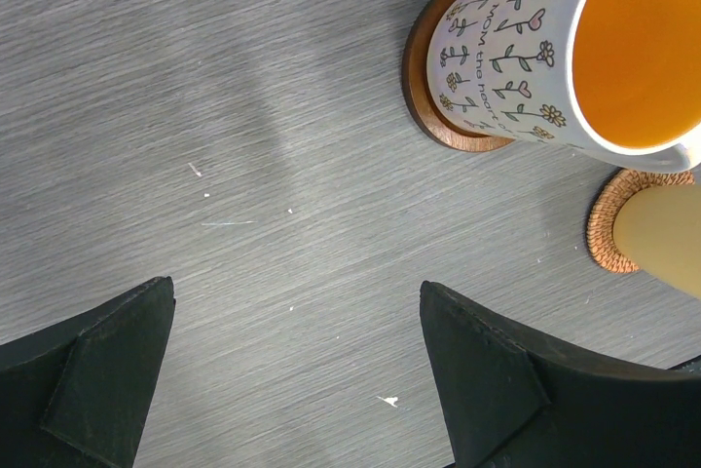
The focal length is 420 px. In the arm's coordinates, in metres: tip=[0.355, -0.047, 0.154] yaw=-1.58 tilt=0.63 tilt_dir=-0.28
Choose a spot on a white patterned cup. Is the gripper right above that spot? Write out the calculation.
White patterned cup: pixel (498, 60)
Where the gripper would land: (258, 209)
Error right in the image ~ 0.103 m
Error up in the image ~ 0.084 m
Image right, in the arm's axes = (cos(yaw), sin(yaw)) = (cos(-1.58), sin(-1.58)) = (-0.009, -1.000)
Image up, in the arm's axes = (-sin(yaw), cos(yaw)) = (1.000, -0.009)
Move = error right * image right + error up * image up = 0.103 * (-0.009, -1.000) + 0.084 * (1.000, -0.009) = (0.083, -0.104) m
Target = tip + move = (0.355, -0.047) + (0.083, -0.104) = (0.438, -0.151) m
Distance to move = sqrt(0.083**2 + (-0.104)**2) = 0.133 m
Lined up (within 0.02 m)? 0.133 >= 0.02, so no
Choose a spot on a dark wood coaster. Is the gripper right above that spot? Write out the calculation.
Dark wood coaster: pixel (453, 136)
Where the gripper would land: (258, 209)
Error right in the image ~ 0.129 m
Error up in the image ~ 0.047 m
Image right, in the arm's axes = (cos(yaw), sin(yaw)) = (cos(-1.58), sin(-1.58)) = (-0.009, -1.000)
Image up, in the arm's axes = (-sin(yaw), cos(yaw)) = (1.000, -0.009)
Move = error right * image right + error up * image up = 0.129 * (-0.009, -1.000) + 0.047 * (1.000, -0.009) = (0.046, -0.129) m
Target = tip + move = (0.355, -0.047) + (0.046, -0.129) = (0.401, -0.176) m
Distance to move = sqrt(0.046**2 + (-0.129)**2) = 0.137 m
Lined up (within 0.02 m)? 0.137 >= 0.02, so no
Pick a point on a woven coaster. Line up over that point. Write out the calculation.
Woven coaster: pixel (631, 180)
Where the gripper would land: (258, 209)
Error right in the image ~ 0.288 m
Error up in the image ~ 0.013 m
Image right, in the arm's axes = (cos(yaw), sin(yaw)) = (cos(-1.58), sin(-1.58)) = (-0.009, -1.000)
Image up, in the arm's axes = (-sin(yaw), cos(yaw)) = (1.000, -0.009)
Move = error right * image right + error up * image up = 0.288 * (-0.009, -1.000) + 0.013 * (1.000, -0.009) = (0.010, -0.288) m
Target = tip + move = (0.355, -0.047) + (0.010, -0.288) = (0.365, -0.335) m
Distance to move = sqrt(0.010**2 + (-0.288)**2) = 0.288 m
Lined up before the move (within 0.02 m)? 0.288 >= 0.02, so no
